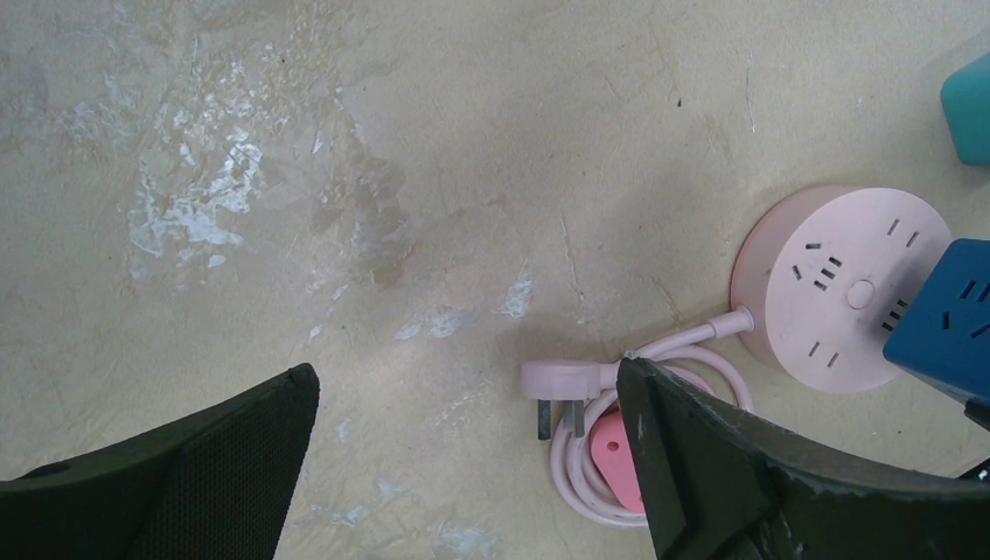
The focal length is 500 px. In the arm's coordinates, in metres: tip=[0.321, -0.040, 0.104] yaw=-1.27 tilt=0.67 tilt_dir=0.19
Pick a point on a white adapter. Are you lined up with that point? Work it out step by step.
White adapter: pixel (843, 247)
Where the gripper would land, going straight down: (466, 301)
Offset right in the picture ~ 0.172 m
Offset up in the picture ~ 0.027 m
Picture right, in the arm's axes = (cos(yaw), sin(yaw)) = (cos(-1.27), sin(-1.27)) = (0.296, -0.955)
Picture up, in the arm's axes = (-sin(yaw), cos(yaw)) = (0.955, 0.296)
Move = offset right * picture right + offset up * picture up = 0.172 * (0.296, -0.955) + 0.027 * (0.955, 0.296) = (0.077, -0.156) m
Goal = tip + move = (0.321, -0.040) + (0.077, -0.156) = (0.398, -0.196) m
Length of the move = sqrt(0.077**2 + (-0.156)**2) = 0.174 m
Lined up (within 0.02 m)? 0.174 >= 0.02, so no
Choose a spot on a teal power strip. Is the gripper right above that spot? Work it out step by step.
Teal power strip: pixel (967, 84)
Where the gripper would land, going straight down: (466, 301)
Offset right in the picture ~ 0.239 m
Offset up in the picture ~ 0.104 m
Picture right, in the arm's axes = (cos(yaw), sin(yaw)) = (cos(-1.27), sin(-1.27)) = (0.296, -0.955)
Picture up, in the arm's axes = (-sin(yaw), cos(yaw)) = (0.955, 0.296)
Move = offset right * picture right + offset up * picture up = 0.239 * (0.296, -0.955) + 0.104 * (0.955, 0.296) = (0.170, -0.197) m
Goal = tip + move = (0.321, -0.040) + (0.170, -0.197) = (0.491, -0.237) m
Length of the move = sqrt(0.170**2 + (-0.197)**2) = 0.260 m
Lined up (within 0.02 m)? 0.260 >= 0.02, so no
